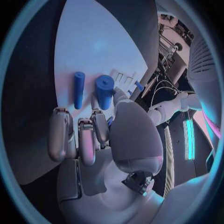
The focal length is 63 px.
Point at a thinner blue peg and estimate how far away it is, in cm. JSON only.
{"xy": [78, 89], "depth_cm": 7.6}
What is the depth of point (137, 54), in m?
0.140
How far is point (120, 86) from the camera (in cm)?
16.0
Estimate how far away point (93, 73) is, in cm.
9.6
